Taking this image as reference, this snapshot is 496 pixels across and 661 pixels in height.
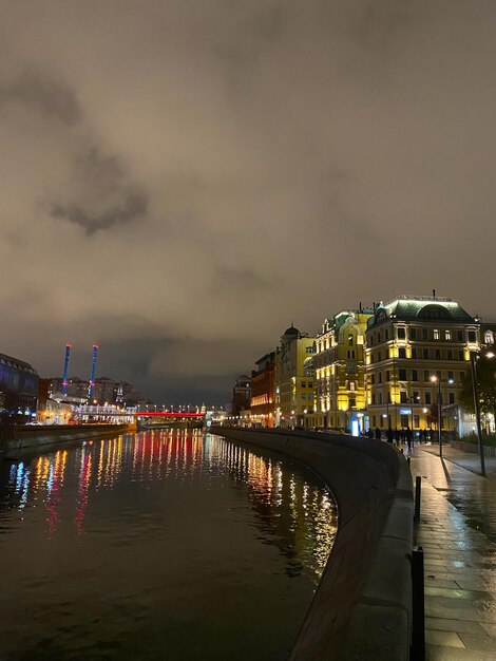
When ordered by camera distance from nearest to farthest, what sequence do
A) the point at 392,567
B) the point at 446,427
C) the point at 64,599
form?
the point at 392,567 < the point at 64,599 < the point at 446,427

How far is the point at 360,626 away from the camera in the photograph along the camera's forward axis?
486 cm

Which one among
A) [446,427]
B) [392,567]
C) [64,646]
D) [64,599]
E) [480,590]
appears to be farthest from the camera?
[446,427]

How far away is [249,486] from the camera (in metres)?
37.1

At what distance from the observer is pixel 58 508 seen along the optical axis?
26.3 metres

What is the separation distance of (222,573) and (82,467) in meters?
38.3

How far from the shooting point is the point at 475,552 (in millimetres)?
11078

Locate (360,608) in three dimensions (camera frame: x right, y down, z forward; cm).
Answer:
(117, 290, 524)

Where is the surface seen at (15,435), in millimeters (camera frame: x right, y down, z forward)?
(-29804, 13449, 64375)

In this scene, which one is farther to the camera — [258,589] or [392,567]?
[258,589]

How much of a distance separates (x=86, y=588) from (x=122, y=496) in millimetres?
17506

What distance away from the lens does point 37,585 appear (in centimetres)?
1427

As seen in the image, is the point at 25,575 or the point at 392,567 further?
the point at 25,575

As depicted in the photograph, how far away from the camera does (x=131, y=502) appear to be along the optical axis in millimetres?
28906

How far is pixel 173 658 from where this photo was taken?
10.2m

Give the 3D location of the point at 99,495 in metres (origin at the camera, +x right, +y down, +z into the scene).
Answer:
(-9.27, 10.33, 31.44)

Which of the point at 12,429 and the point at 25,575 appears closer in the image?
the point at 25,575

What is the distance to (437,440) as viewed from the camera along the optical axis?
228 ft

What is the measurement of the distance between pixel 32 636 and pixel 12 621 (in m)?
1.07

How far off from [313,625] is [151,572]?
8131 millimetres

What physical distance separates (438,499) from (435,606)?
36.7 feet

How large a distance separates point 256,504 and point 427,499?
1285cm

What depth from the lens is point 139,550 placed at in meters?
18.1
